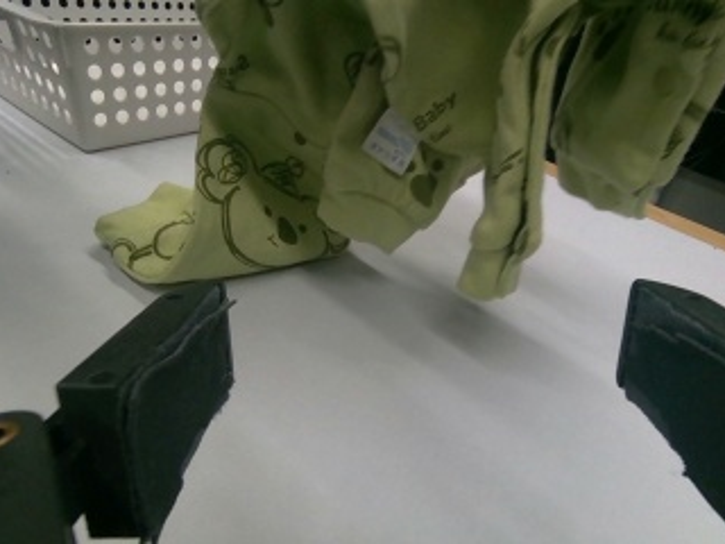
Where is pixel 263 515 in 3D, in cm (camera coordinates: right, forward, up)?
(-3.1, 15.6, -7.7)

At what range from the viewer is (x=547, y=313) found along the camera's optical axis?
27.0 cm

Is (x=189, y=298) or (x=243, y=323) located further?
(x=243, y=323)

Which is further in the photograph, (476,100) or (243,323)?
(243,323)

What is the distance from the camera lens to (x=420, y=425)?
194 mm

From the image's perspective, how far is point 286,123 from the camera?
225mm

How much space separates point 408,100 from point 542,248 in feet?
0.641

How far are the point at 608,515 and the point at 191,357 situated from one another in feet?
0.546

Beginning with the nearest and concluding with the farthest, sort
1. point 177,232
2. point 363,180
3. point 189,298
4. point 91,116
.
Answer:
point 189,298 → point 363,180 → point 177,232 → point 91,116

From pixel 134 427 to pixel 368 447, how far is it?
0.129 meters

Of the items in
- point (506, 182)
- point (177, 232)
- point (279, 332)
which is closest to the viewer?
point (506, 182)

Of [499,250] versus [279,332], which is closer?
[499,250]

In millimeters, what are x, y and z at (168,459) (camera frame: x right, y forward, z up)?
(-29, 75, -28)

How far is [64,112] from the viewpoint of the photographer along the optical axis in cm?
33.1

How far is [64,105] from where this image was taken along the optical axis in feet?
1.071

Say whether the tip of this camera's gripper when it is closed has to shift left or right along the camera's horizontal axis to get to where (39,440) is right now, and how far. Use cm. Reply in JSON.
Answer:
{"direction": "left", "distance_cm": 5.3}

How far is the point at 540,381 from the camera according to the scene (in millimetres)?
225

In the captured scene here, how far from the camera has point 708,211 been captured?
59.00 inches

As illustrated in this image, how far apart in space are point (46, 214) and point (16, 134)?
0.380ft

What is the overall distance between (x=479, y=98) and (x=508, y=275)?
70 mm

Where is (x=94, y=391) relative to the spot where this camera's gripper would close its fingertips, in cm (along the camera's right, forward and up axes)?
(-4.8, -4.8, -0.7)

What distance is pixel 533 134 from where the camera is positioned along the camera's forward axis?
16.8 cm

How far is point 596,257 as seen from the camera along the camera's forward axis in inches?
13.20

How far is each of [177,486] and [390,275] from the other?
207 mm

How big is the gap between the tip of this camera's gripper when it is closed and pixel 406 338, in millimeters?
126

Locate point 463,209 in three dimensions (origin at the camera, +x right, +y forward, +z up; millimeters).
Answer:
(75, 362, 46)

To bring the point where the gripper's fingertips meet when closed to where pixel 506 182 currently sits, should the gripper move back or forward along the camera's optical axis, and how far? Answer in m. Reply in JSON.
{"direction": "forward", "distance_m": 0.062}
